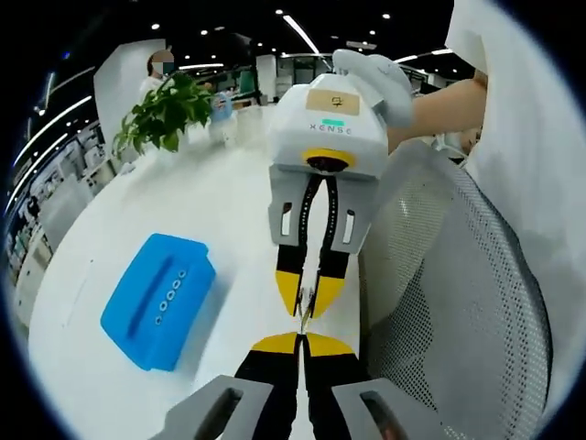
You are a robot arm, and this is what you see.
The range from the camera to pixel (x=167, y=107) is 15 inches.
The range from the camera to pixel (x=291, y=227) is 6 inches.
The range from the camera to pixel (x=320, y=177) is 6 inches.
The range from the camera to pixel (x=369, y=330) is 9 inches.
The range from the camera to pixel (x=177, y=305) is 6 inches.
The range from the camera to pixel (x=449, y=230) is 7 inches.
